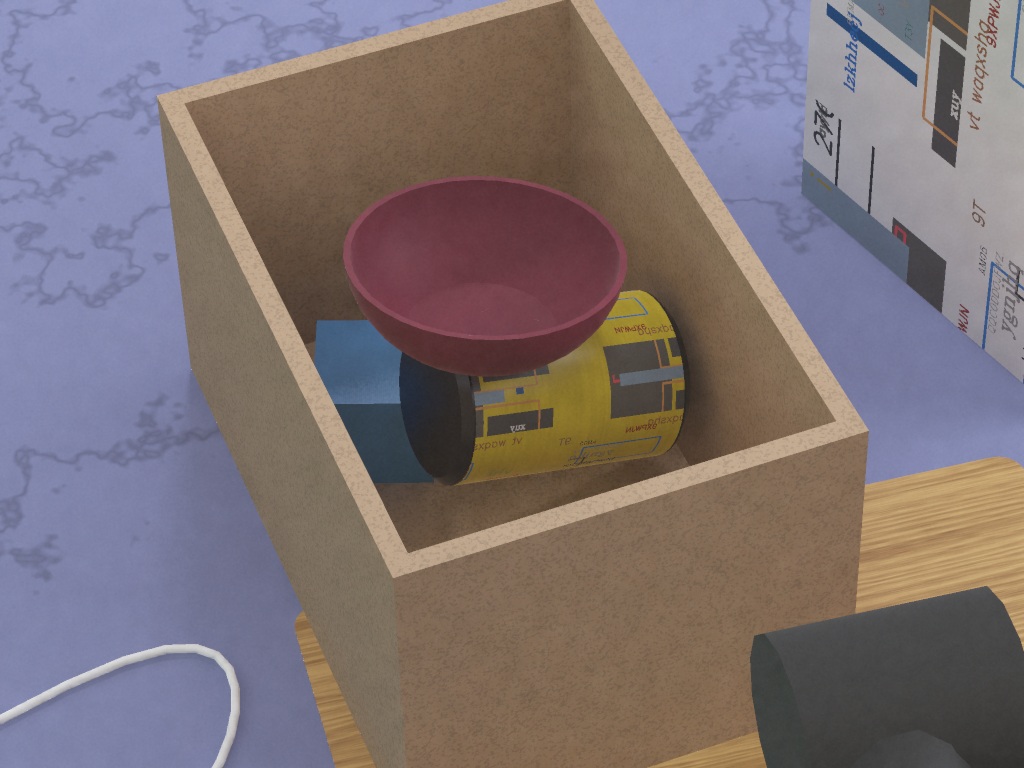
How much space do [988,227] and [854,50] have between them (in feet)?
0.345

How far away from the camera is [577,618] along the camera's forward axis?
140.6cm

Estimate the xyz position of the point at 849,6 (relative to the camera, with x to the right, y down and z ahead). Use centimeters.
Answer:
(15.5, -17.3, 162.2)

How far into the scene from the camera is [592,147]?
1612 millimetres

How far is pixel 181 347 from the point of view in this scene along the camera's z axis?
5.491ft

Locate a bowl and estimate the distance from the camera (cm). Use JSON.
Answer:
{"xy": [484, 273], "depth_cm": 153.1}

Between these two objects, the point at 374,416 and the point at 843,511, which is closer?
the point at 843,511

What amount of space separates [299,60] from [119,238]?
8.26 inches

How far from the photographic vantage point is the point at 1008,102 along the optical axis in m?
1.549

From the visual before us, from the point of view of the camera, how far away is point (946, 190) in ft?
5.329

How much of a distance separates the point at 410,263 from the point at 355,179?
0.323ft

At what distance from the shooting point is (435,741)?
1.426 metres

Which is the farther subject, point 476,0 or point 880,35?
point 476,0

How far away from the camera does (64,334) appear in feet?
5.517

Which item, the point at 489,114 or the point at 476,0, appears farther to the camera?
the point at 476,0

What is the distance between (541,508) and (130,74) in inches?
14.57

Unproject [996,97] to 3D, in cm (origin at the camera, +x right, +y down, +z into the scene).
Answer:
(21.3, -12.6, 155.6)

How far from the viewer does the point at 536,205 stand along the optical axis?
5.012 ft
